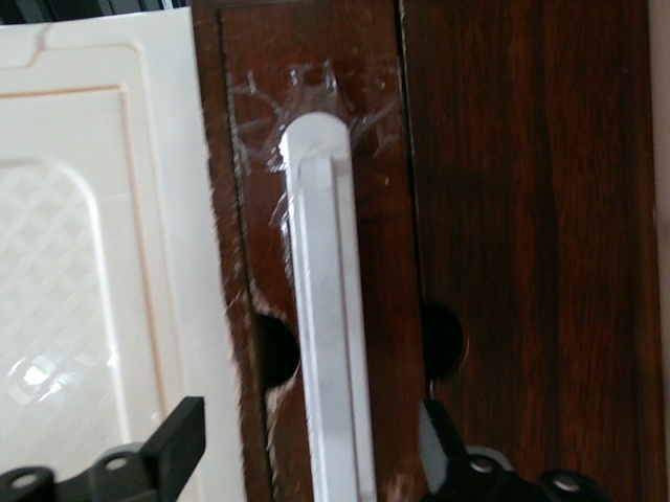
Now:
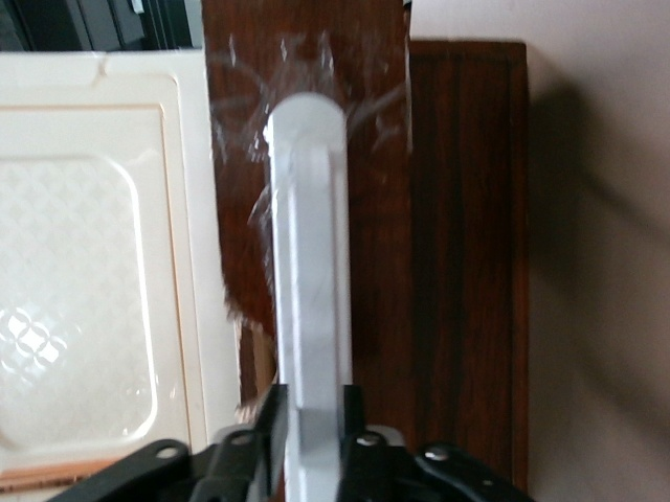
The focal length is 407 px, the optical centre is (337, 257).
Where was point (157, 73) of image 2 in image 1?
[114, 41]
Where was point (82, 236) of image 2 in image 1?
[31, 266]
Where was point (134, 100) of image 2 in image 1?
[86, 81]
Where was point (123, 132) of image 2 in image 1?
[74, 124]
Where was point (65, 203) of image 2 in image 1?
[7, 223]
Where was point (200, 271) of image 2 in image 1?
[183, 308]
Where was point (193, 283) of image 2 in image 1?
[175, 324]
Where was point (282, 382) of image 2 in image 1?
moved
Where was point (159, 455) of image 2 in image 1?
on the gripper
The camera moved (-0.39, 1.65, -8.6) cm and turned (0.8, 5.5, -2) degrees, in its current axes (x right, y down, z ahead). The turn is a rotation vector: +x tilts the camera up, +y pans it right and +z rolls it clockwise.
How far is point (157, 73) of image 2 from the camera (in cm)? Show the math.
In image 1: (114, 41)
Lens distortion: small
Corrected for the turn = (114, 41) rotated by (-0.8, -5.5, 2) degrees = (70, 27)
Shift in x = 70 - 157 = -87 px
Pixels from centre = 70 - 337 = -267 px
Depth = (focal length * move right - pixels from centre * move ahead) / shift = (407 * (-0.39) - (-267) * (-8.6)) / (-87) = (-158.73 - 2296.2) / (-87) = -2454.93 / (-87) = 28.2 cm
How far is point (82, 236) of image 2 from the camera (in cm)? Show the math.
In image 1: (31, 266)
Lens distortion: small
Corrected for the turn = (31, 266) rotated by (-0.8, -5.5, 2) degrees = (-35, 260)
Shift in x = -35 - 82 = -117 px
Pixels from centre = -35 - 337 = -372 px
Depth = (focal length * move right - pixels from centre * move ahead) / shift = (407 * (-0.39) - (-372) * (-8.6)) / (-117) = (-158.73 - 3199.2) / (-117) = -3357.93 / (-117) = 28.7 cm
